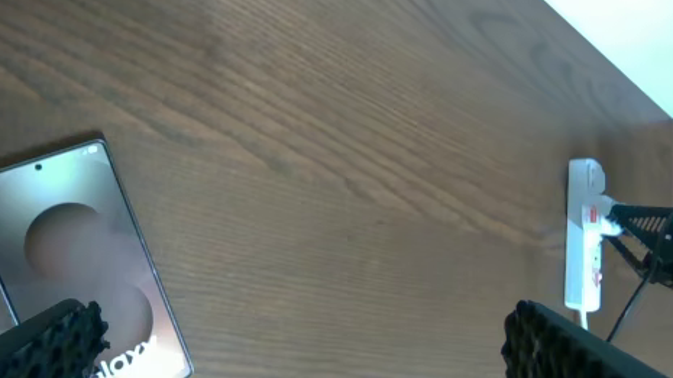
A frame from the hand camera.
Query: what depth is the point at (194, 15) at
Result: 32.6cm
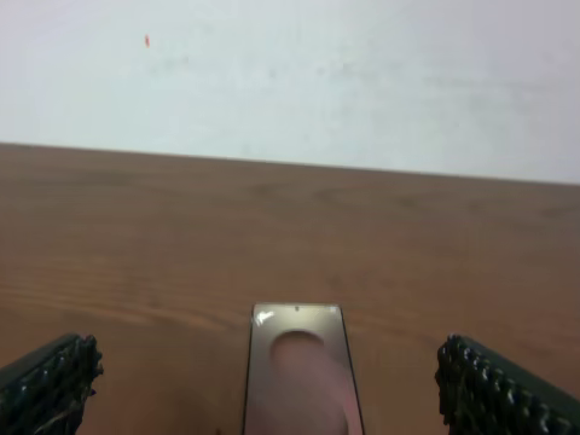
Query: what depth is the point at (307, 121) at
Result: 59.3cm
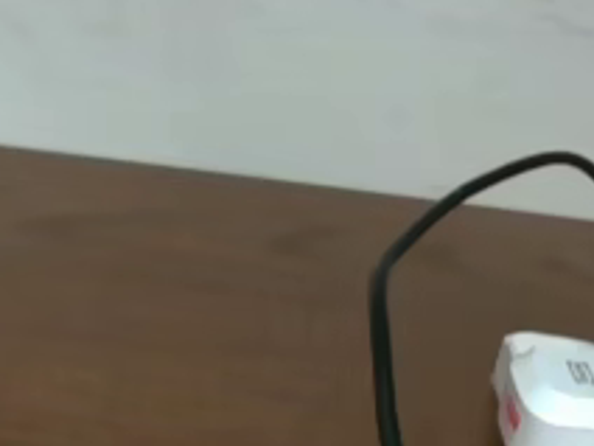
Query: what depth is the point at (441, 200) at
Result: 61.3cm
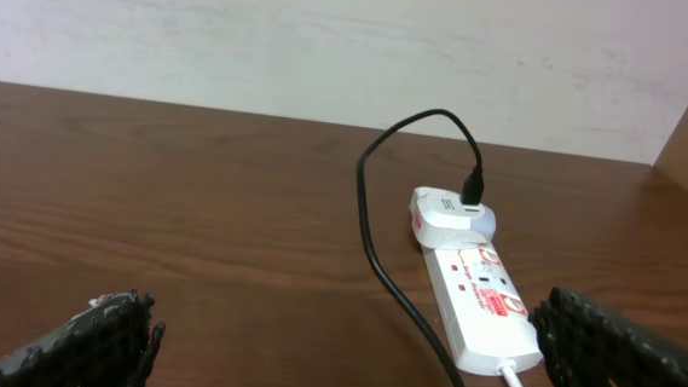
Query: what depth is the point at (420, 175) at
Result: 50.2cm
